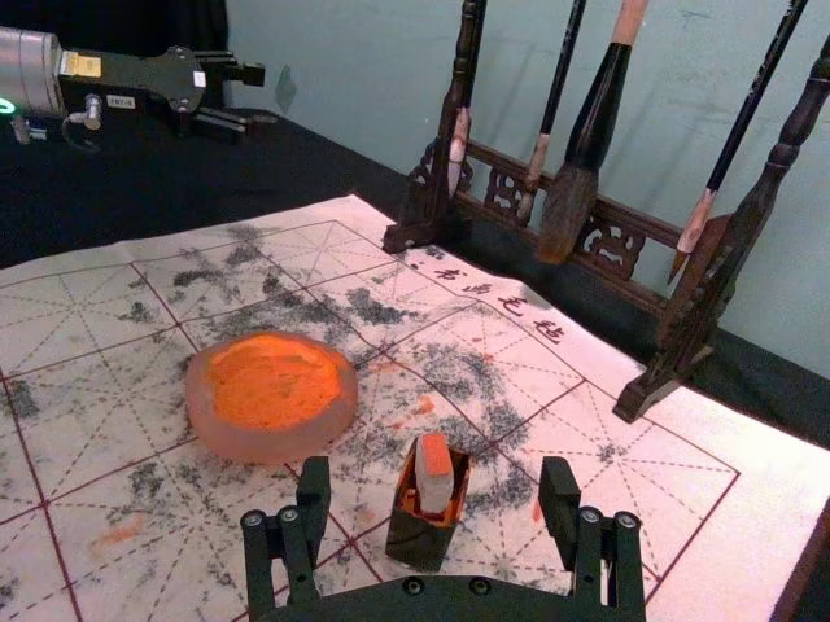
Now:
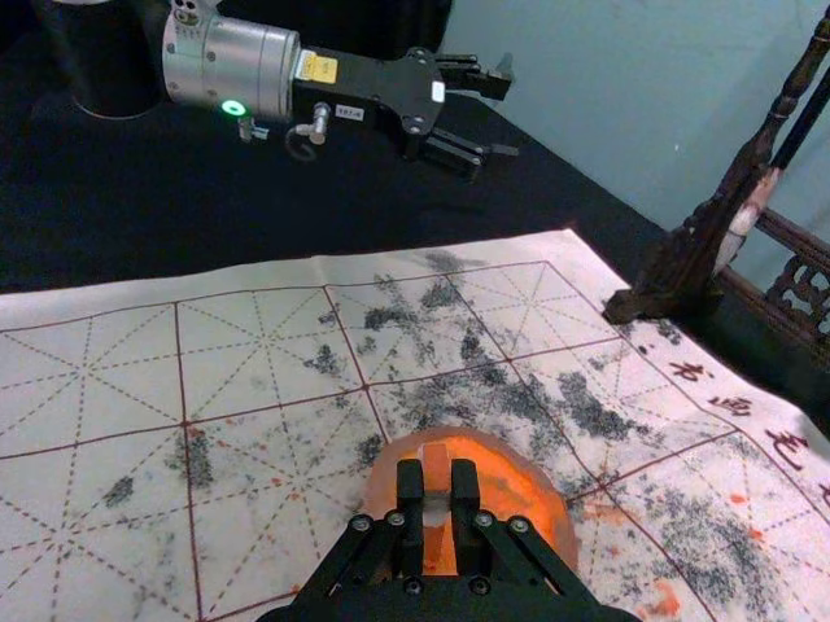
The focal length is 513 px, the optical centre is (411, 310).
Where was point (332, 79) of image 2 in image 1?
[98, 74]
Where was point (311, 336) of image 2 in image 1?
[123, 298]
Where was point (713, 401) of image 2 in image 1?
[466, 289]
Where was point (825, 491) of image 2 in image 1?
[538, 324]
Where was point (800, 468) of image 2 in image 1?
[521, 315]
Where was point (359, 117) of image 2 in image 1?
[131, 105]
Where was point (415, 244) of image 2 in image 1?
[216, 222]
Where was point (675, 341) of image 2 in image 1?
[439, 257]
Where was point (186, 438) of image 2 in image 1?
[6, 388]
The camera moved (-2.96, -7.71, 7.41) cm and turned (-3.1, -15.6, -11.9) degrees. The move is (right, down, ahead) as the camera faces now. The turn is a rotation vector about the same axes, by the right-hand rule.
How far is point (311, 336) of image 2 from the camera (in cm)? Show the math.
Same point in image 1: (123, 298)
Lens distortion: small
With the camera's turn undone = (123, 298) rotated by (3.1, 15.6, 11.9) degrees = (294, 233)
Shift in y = 233 - 336 = -103 px
Pixels from centre = 233 - 310 = -77 px
Depth = (focal length * move down - pixels from centre * move ahead) / shift = (513 * (-7.71) - (-77) * 7.41) / (-103) = (-3955.23 - (-570.57)) / (-103) = -3384.66 / (-103) = 32.9 cm
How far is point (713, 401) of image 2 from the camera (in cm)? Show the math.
Same point in image 1: (466, 289)
Lens distortion: small
With the camera's turn undone = (466, 289) rotated by (3.1, 15.6, 11.9) degrees = (621, 287)
Shift in y = 287 - 401 = -114 px
Pixels from centre = 287 - 310 = -23 px
Depth = (focal length * move down - pixels from centre * move ahead) / shift = (513 * (-7.71) - (-23) * 7.41) / (-114) = (-3955.23 - (-170.43)) / (-114) = -3784.8 / (-114) = 33.2 cm
